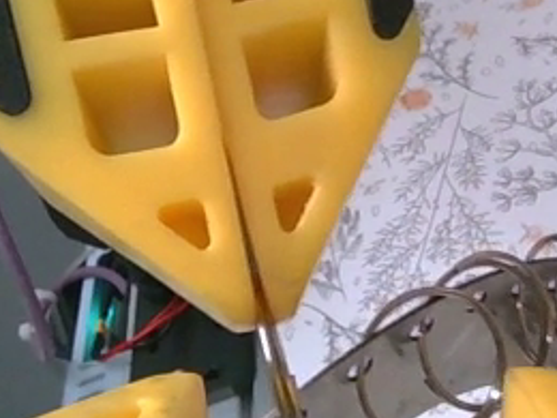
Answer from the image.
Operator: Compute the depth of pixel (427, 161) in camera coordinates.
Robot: approximately 48.8 centimetres
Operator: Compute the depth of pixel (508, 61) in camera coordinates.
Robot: approximately 51.1 centimetres
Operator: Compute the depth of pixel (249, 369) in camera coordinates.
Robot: approximately 44.8 centimetres
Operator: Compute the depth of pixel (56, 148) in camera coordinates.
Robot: approximately 9.3 centimetres
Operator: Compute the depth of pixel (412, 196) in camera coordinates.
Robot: approximately 47.7 centimetres
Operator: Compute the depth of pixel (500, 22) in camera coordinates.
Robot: approximately 53.8 centimetres
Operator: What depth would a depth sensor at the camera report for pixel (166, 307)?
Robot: approximately 49.6 centimetres
